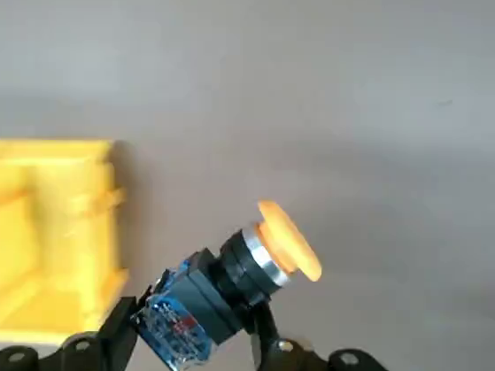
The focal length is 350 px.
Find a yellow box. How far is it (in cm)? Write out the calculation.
Location: (35, 203)
Opposite edges: (35, 140), (43, 342)
Size in the image = sqrt((43 - 35)^2 + (342 - 140)^2) = 202 px
True size ≈ 18.1 cm
Depth = focal length * true size / size in the image = 350 * 18.1 / 202 = 31.4 cm
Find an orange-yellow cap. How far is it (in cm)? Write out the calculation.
Location: (281, 236)
Opposite edges: (258, 206), (311, 279)
Size in the image = sqrt((311 - 258)^2 + (279 - 206)^2) = 90 px
True size ≈ 3.5 cm
Depth = focal length * true size / size in the image = 350 * 3.5 / 90 = 13.6 cm
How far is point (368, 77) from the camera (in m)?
0.303
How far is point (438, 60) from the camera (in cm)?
29.5
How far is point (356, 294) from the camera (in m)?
0.359
